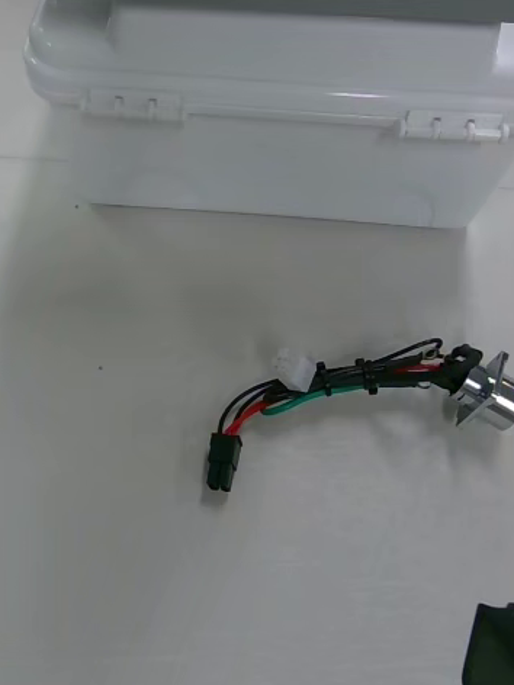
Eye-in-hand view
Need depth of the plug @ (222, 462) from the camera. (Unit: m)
0.270 meters
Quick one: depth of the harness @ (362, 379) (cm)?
28.3 centimeters
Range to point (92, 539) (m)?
0.260 meters
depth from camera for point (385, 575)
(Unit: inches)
10.4 inches
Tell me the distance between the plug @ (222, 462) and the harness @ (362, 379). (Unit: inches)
3.1 inches
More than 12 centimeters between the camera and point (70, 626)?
Yes
